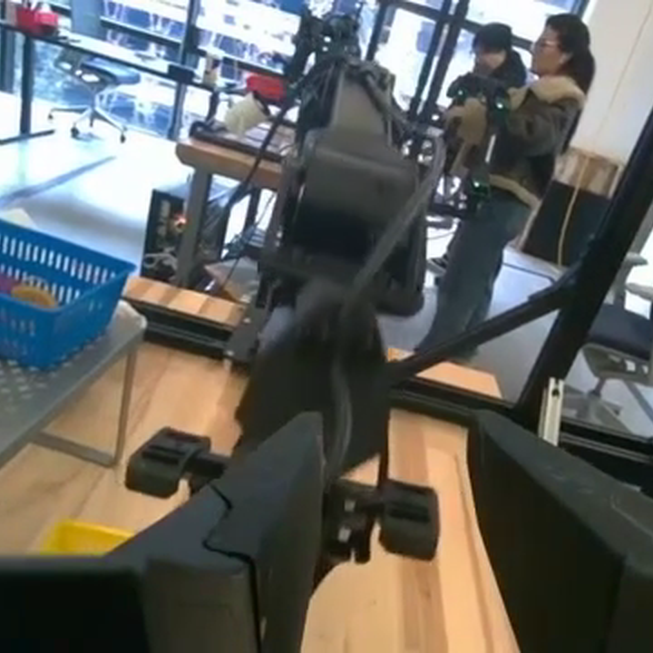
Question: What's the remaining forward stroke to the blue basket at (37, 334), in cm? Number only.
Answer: 28.0

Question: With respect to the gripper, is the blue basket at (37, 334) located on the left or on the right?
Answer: left

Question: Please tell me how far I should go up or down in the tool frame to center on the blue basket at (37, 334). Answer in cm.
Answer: down by 8.3

